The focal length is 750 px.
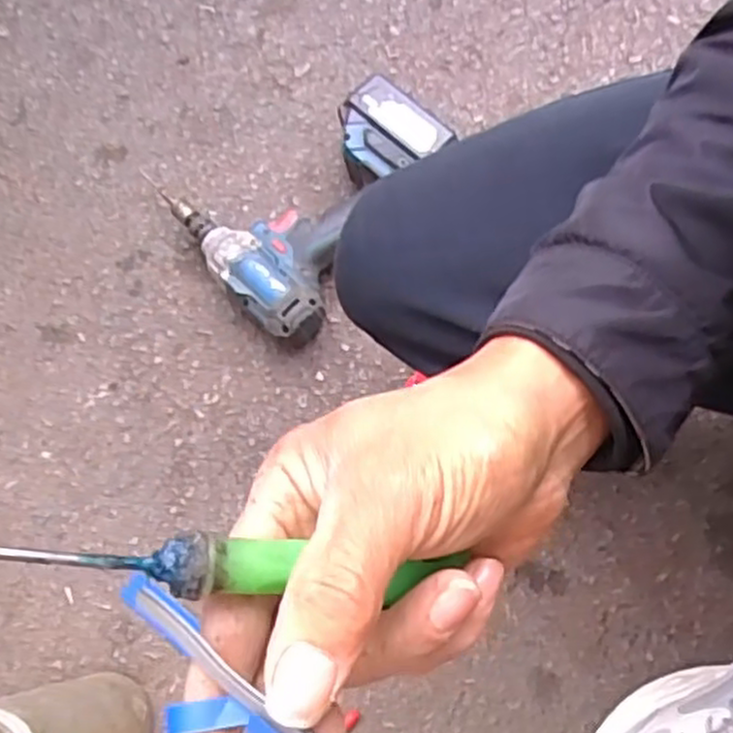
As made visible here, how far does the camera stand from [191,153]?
2.527ft

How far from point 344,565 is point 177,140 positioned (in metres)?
0.66

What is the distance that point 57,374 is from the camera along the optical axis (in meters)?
0.72

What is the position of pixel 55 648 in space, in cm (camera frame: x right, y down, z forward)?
(-26.5, 24.1, 65.1)

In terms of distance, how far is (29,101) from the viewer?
2.601 feet

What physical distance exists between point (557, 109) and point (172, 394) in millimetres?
431

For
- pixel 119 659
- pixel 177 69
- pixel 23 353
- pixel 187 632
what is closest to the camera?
pixel 187 632

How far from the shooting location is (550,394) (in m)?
0.24

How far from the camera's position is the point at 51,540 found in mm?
676

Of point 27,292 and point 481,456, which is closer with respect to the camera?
point 481,456

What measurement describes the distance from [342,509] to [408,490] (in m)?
0.02

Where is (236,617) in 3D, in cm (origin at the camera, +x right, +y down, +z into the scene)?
(-3.8, 7.3, 21.9)

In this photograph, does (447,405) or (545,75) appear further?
(545,75)

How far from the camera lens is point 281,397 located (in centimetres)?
69.7

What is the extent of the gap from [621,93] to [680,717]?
43.3 centimetres

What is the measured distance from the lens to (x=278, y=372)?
70.2 cm

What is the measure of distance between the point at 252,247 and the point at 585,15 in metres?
0.44

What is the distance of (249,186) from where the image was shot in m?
0.76

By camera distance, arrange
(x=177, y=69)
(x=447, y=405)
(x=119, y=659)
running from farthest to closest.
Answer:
(x=177, y=69) > (x=119, y=659) > (x=447, y=405)

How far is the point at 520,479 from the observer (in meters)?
0.22

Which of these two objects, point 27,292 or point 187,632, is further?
point 27,292

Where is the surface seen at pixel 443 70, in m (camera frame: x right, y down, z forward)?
(0.081, -0.308, 0.786)

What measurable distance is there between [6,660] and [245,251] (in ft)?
1.33
